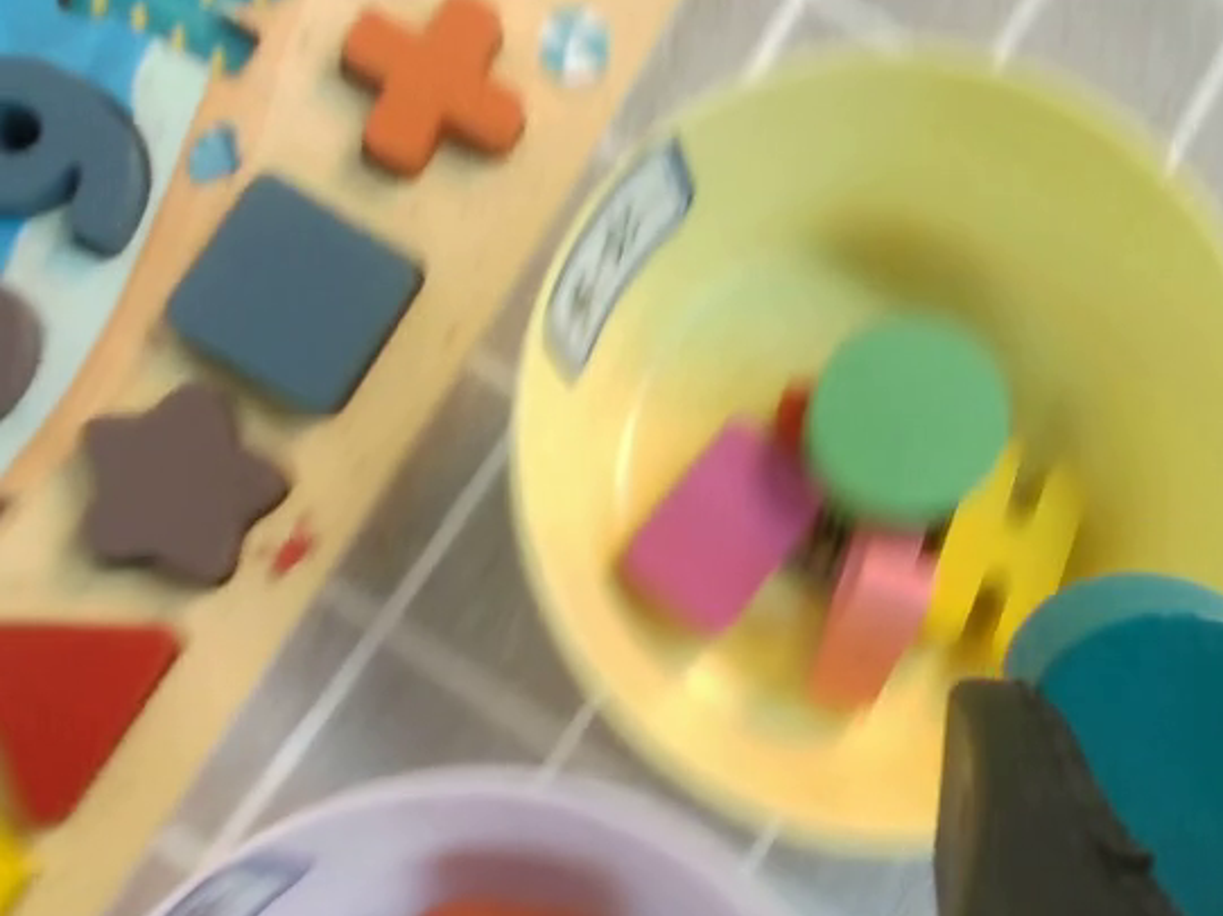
From the viewpoint of this photo, the yellow bowl is 24 centimetres away.
A string stretched from the green disc seen at (907,417) to the yellow bowl seen at (1131,218) would measure 5 centimetres.
To grasp the green disc, the gripper must open about 4 centimetres.
